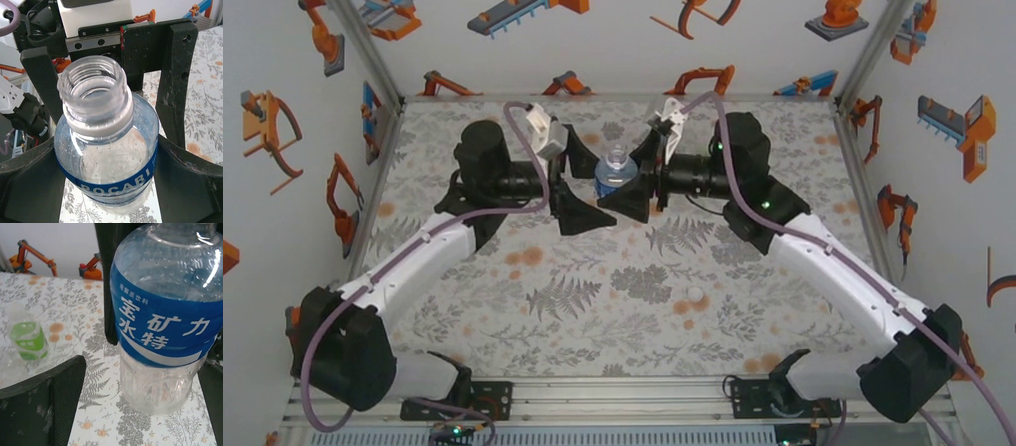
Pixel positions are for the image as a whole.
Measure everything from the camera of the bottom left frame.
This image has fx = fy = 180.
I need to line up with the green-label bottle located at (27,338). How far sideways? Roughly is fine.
0.24 m left
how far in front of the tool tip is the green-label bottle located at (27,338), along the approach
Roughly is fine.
around 0.16 m
